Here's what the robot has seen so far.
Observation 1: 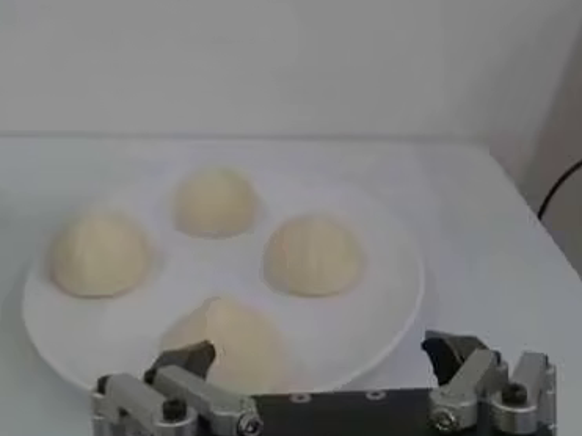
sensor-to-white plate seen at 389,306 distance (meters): 0.38
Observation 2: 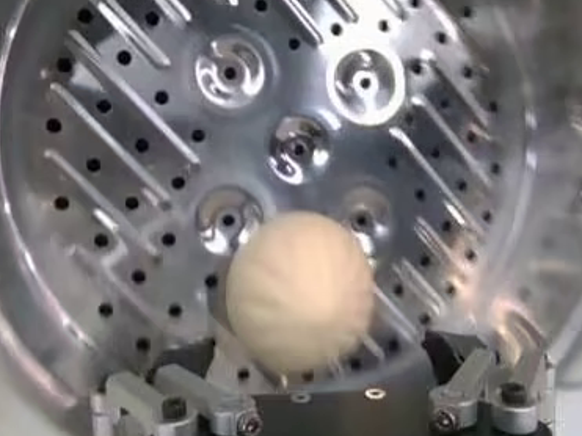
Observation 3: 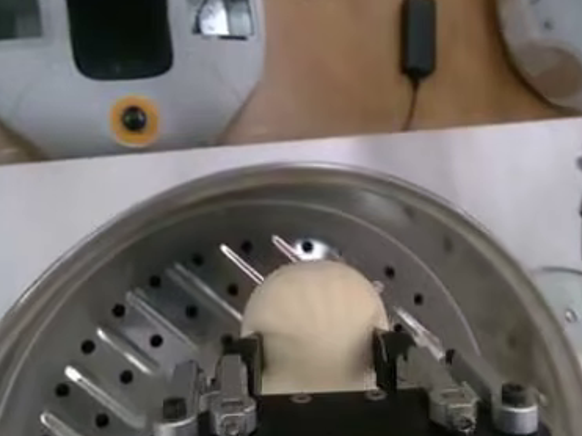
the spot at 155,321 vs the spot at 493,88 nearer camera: spot at 155,321
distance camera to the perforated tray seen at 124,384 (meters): 0.26
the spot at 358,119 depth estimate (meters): 1.33
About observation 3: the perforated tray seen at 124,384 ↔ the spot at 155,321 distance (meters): 0.03
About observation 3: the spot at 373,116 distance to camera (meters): 1.35
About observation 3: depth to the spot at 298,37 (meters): 1.31
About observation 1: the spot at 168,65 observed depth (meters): 0.65
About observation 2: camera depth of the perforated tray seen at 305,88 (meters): 0.27
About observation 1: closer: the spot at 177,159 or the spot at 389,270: spot at 389,270
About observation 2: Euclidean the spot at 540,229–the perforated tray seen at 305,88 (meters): 0.15
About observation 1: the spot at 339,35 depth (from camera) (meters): 0.62
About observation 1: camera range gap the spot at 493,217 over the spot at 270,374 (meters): 0.25
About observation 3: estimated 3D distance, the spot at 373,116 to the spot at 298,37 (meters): 0.28
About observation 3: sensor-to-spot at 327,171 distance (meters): 0.23
